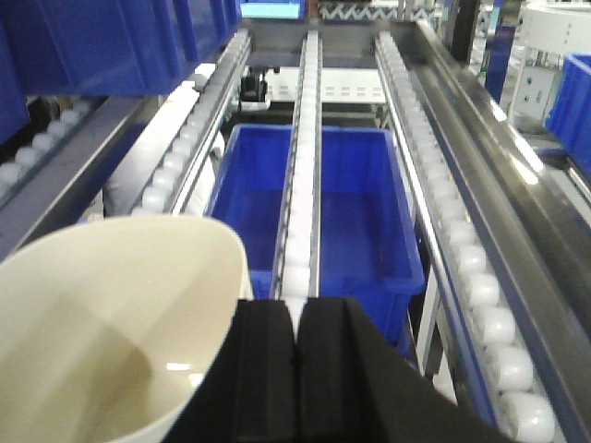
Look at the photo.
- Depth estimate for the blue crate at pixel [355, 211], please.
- About 99.8 centimeters.
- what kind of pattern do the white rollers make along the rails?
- They form long, evenly repeating rows of small rounded white shapes.
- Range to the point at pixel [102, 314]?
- About 27.4 centimeters.
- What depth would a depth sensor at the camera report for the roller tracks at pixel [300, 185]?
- About 47.4 centimeters.
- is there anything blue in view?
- Yes, there is.
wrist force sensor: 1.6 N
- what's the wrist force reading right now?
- 1.6 N
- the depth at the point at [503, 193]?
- About 48.1 centimeters.
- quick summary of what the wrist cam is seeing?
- A rack with rails of white rollers and blue bins, with a cream rounded object at lower left and a dark gripper at the bottom.
